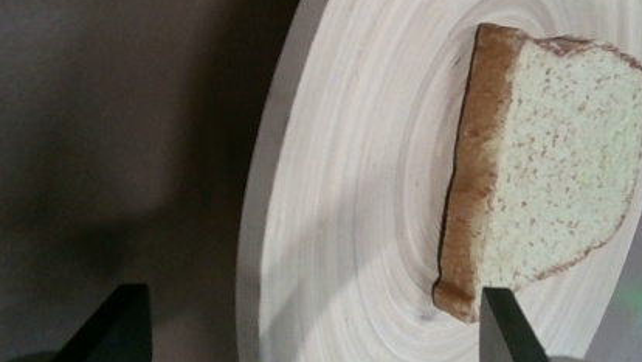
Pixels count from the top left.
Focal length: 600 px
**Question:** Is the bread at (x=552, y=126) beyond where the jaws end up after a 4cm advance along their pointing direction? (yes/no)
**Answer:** Yes

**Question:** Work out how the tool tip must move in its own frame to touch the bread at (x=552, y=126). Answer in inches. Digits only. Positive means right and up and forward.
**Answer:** (3.8, 1.7, 3.8)

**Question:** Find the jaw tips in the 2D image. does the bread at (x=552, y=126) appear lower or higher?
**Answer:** Higher

